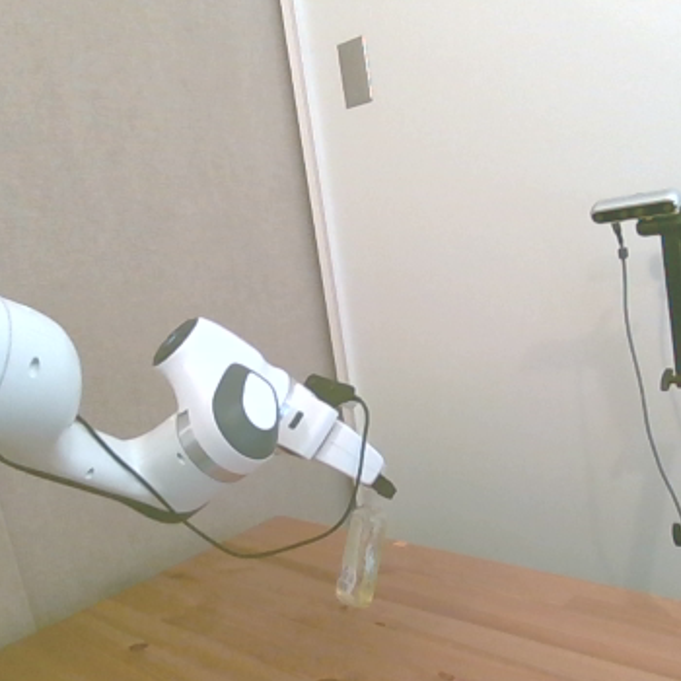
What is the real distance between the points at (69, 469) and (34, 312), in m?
0.17
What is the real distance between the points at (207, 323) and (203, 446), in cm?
14.4
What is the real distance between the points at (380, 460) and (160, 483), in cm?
23.8
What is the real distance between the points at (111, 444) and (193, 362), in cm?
11.2
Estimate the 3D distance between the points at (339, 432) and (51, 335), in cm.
33.6
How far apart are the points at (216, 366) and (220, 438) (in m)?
0.08
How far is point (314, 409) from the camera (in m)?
0.84
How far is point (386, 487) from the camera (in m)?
0.98
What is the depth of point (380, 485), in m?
0.97
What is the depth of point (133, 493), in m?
0.76
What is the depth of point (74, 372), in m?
0.59
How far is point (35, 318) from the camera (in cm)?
57.2
